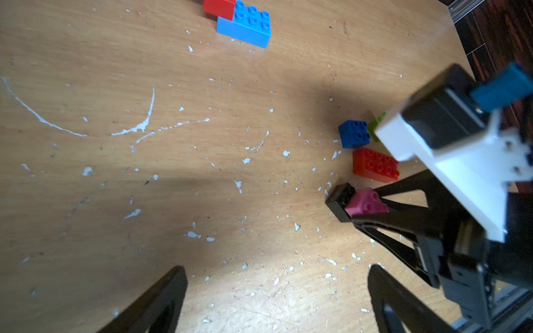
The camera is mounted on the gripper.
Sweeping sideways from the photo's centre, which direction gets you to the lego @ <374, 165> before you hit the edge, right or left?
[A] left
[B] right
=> B
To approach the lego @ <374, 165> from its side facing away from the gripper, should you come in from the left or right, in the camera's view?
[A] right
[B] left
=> A
